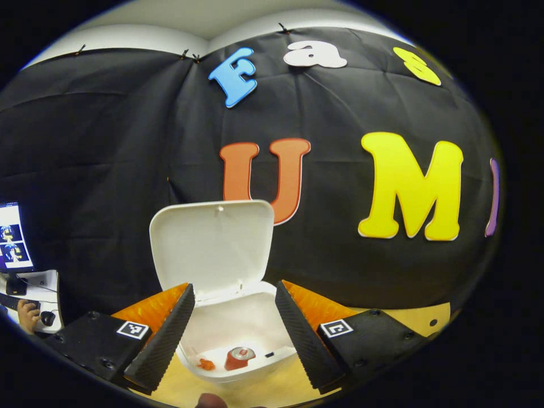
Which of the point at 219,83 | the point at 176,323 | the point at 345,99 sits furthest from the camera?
the point at 219,83

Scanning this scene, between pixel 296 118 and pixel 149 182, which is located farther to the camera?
pixel 149 182

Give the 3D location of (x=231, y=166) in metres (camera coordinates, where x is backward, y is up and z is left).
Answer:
(-0.602, 0.147, 0.136)

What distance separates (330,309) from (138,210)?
76.7 cm

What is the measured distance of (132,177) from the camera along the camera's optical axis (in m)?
0.559

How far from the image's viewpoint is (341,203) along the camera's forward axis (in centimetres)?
46.7

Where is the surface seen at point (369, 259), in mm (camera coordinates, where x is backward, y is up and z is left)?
(-441, -170, -283)

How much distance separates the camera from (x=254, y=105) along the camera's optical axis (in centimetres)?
54.5

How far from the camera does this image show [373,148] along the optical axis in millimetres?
412

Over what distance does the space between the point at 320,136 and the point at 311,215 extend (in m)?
0.257

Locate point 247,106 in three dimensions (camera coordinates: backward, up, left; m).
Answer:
(-0.554, 0.394, 0.068)

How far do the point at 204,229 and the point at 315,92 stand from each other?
54.1 cm

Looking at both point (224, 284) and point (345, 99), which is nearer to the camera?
point (224, 284)

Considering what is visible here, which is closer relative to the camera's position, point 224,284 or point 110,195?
point 224,284

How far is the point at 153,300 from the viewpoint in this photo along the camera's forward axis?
8.5cm

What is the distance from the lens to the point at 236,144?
23.26 inches

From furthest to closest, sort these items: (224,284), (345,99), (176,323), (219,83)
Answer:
1. (219,83)
2. (345,99)
3. (224,284)
4. (176,323)

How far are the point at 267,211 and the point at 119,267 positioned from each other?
2.463ft

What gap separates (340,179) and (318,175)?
64 millimetres

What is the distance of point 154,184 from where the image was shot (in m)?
0.633

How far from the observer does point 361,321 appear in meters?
0.065

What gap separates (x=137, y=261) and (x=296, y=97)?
0.958 m

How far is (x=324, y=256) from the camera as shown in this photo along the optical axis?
496mm
